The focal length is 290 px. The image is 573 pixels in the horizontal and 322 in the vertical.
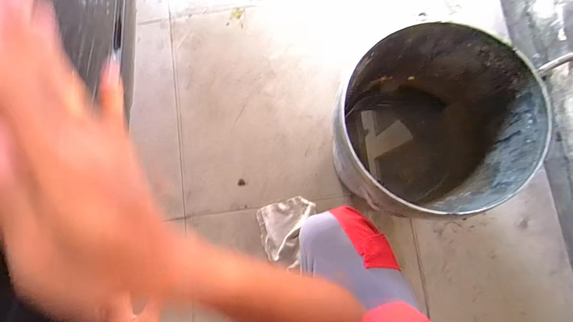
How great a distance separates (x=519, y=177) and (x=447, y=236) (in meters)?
0.386

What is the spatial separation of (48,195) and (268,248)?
69.0cm

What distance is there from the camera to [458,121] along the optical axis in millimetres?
647

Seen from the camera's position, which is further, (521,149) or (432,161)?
(432,161)

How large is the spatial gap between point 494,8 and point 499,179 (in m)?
0.585

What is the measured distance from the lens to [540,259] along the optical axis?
2.375ft

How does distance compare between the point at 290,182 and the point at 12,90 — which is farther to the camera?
the point at 290,182

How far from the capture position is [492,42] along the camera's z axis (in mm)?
453

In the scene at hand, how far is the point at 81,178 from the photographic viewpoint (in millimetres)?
140

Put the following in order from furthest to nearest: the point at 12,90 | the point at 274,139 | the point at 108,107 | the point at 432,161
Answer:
the point at 274,139 > the point at 432,161 > the point at 108,107 > the point at 12,90

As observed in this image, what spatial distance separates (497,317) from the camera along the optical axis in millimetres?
735

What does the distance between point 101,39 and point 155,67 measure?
0.716 meters

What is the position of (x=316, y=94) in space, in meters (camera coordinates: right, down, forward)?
(0.085, -0.187, 0.827)

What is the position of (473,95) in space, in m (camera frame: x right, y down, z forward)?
(0.369, -0.128, 0.577)

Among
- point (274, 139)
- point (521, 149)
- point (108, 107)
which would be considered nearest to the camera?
point (108, 107)

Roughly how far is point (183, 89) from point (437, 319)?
979 millimetres

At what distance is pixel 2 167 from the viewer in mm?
127

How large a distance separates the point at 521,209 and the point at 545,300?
0.229 metres

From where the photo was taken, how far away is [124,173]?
162mm

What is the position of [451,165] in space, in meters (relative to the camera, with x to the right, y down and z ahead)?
(0.381, 0.010, 0.674)

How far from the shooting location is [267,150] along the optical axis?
0.835 meters

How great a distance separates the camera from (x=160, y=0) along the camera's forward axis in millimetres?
917

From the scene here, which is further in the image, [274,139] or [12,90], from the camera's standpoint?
[274,139]
